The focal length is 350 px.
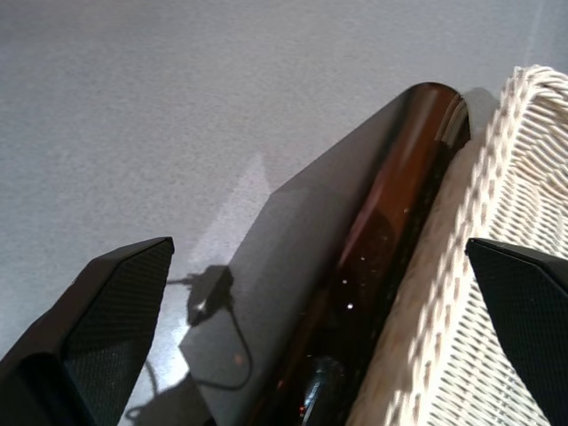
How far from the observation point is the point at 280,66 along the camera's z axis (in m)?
0.68

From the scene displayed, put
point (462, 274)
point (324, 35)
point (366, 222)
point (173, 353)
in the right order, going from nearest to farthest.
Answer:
point (462, 274)
point (366, 222)
point (173, 353)
point (324, 35)

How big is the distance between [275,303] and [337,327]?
0.247ft

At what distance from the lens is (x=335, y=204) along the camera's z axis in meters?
0.26

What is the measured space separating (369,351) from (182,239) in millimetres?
424

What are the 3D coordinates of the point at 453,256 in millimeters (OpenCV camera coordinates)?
(78, 18, 157)

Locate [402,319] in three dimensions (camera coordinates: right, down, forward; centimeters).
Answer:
(5.8, 5.0, 16.8)

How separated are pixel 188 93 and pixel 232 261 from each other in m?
0.31

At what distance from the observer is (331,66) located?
69.7cm

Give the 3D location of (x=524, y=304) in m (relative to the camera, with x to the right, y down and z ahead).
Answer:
(0.056, 0.020, 0.079)

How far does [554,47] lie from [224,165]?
85.7 centimetres

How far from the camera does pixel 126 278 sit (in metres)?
0.08

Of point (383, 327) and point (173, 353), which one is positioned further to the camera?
point (173, 353)

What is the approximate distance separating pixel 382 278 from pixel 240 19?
668 millimetres

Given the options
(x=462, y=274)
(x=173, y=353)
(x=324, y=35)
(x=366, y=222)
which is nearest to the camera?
(x=462, y=274)

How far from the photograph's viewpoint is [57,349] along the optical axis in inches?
2.37

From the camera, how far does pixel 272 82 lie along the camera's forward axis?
661mm

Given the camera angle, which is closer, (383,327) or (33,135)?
(383,327)

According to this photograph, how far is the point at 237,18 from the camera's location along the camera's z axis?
689 mm

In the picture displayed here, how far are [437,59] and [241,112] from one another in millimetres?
456

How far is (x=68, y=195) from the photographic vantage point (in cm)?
53.4

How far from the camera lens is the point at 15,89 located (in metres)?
0.56

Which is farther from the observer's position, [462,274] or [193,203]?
[193,203]
